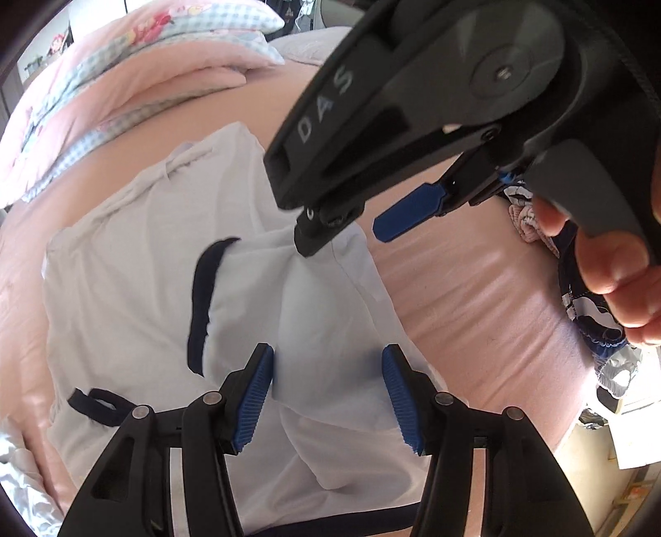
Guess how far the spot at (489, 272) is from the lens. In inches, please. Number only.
7.2

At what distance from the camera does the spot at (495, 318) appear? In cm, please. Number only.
16.2

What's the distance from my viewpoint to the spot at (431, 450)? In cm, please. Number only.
6.0

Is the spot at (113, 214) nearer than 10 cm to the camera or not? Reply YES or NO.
NO

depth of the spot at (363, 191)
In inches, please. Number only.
3.3

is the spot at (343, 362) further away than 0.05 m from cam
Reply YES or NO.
YES

